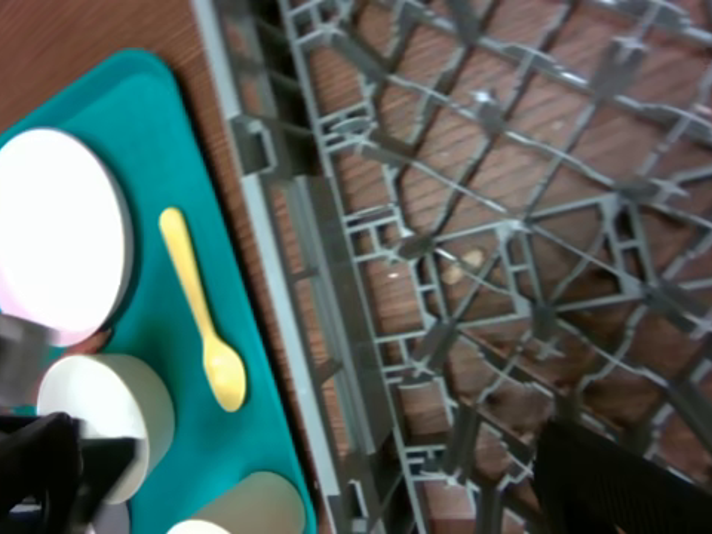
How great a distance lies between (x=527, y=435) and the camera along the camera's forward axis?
0.29 metres

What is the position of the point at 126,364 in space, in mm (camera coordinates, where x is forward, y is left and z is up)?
(369, 184, -78)

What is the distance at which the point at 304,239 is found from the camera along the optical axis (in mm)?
261

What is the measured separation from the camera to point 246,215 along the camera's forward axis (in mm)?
343

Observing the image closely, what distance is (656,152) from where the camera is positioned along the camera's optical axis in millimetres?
252

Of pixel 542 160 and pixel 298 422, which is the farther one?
pixel 298 422

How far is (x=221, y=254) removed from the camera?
0.35 meters

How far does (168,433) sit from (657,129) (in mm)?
380

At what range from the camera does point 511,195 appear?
281 mm

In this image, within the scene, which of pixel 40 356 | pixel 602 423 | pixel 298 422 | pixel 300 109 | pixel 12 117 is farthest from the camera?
pixel 12 117

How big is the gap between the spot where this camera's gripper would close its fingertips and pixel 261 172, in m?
0.17

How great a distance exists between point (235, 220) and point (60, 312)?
201 millimetres

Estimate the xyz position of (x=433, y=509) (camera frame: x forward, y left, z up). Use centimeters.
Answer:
(32.0, -5.0, -15.8)

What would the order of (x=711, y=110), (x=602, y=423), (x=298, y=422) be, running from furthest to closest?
(x=298, y=422), (x=602, y=423), (x=711, y=110)

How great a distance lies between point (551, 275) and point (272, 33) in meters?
0.21

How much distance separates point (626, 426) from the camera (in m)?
0.27

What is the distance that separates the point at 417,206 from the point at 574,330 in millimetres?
110

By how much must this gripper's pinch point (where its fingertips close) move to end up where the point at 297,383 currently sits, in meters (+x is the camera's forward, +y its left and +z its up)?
(0.135, 0.018, -0.021)

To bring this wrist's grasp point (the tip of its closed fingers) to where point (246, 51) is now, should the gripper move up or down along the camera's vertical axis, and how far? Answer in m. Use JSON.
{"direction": "up", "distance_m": 0.149}

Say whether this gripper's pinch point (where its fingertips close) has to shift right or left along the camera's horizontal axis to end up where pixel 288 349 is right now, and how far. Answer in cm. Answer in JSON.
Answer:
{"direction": "left", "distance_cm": 2.3}

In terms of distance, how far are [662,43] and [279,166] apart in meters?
0.20

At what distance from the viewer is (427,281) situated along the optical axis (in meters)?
0.30

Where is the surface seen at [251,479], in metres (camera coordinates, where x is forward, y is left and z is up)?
(0.346, 0.077, -0.156)

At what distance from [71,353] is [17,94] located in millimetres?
243

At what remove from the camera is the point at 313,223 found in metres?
0.27

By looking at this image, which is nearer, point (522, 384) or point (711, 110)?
point (711, 110)

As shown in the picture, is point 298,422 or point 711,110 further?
point 298,422
